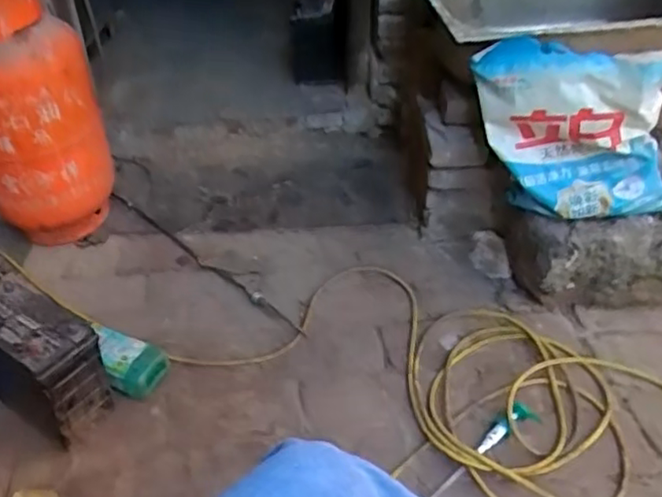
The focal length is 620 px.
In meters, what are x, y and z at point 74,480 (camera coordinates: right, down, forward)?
(-0.426, 0.388, 0.976)

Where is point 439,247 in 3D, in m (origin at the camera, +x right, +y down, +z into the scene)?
(0.230, -0.002, 1.420)

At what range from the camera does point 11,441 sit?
1.039 metres

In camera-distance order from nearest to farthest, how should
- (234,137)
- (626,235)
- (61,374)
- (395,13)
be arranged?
(61,374) → (626,235) → (395,13) → (234,137)

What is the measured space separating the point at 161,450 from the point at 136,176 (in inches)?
35.80

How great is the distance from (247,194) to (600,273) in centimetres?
83.8

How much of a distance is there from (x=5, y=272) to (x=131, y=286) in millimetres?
339

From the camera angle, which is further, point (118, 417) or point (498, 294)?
point (498, 294)

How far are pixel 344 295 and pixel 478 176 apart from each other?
365 mm

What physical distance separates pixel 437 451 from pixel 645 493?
293 millimetres

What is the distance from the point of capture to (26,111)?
46.38 inches

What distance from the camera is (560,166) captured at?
1.178 metres

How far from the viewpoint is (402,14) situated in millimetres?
1465

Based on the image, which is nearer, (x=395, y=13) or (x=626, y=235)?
(x=626, y=235)

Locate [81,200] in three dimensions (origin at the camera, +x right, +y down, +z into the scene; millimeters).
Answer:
(-578, -111, 1357)

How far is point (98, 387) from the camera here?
1.024m

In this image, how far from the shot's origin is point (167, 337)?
123.3 cm

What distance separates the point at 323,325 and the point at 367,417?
21.1 cm

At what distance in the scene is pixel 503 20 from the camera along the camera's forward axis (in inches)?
57.05

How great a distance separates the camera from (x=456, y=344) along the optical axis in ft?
3.968

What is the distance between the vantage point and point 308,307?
50.38 inches

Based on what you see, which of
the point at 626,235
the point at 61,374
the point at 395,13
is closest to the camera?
the point at 61,374

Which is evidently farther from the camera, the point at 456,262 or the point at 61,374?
the point at 456,262
